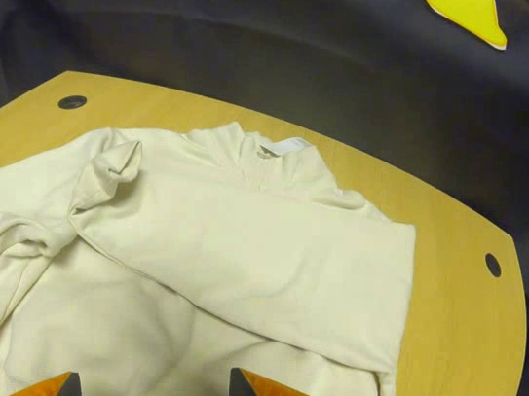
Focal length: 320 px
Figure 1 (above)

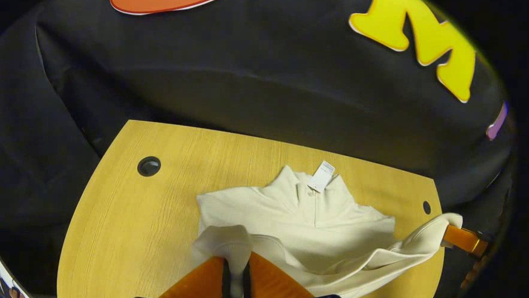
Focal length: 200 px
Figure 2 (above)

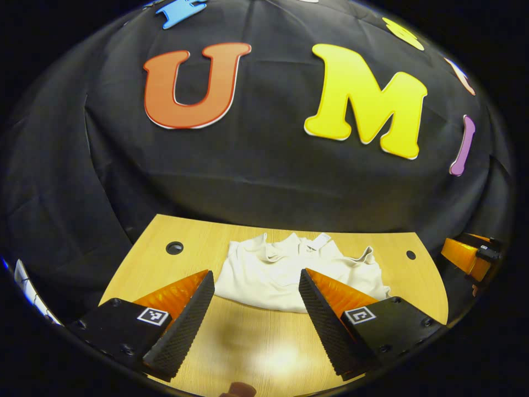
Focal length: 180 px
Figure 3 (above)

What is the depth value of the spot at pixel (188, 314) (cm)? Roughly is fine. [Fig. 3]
8cm
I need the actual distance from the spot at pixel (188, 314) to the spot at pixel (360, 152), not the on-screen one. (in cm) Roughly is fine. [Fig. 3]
49cm
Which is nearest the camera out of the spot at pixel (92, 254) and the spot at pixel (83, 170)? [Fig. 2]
the spot at pixel (92, 254)
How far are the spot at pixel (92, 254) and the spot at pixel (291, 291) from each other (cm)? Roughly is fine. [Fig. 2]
41cm
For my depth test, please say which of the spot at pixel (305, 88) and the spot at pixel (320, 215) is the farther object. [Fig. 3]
the spot at pixel (320, 215)
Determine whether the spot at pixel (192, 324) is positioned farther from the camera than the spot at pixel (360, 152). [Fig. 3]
no
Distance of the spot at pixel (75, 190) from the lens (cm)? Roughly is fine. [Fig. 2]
45cm
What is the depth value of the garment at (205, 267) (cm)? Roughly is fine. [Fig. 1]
30cm
